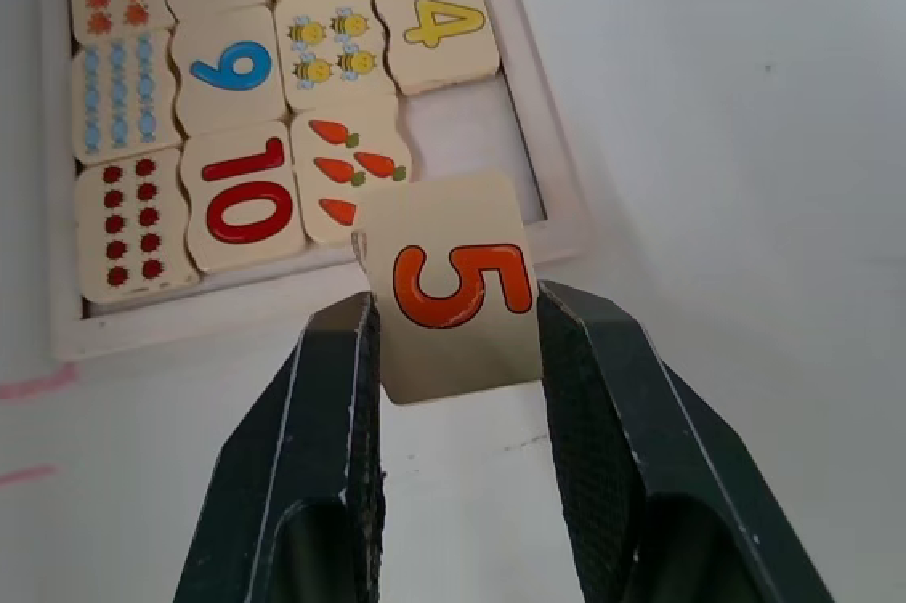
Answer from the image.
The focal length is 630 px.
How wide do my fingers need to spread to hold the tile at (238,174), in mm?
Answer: 26 millimetres.
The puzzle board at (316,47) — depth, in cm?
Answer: 16.3 centimetres.
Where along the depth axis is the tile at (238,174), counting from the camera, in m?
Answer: 0.155 metres.
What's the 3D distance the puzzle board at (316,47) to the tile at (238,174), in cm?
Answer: 4.0 centimetres.
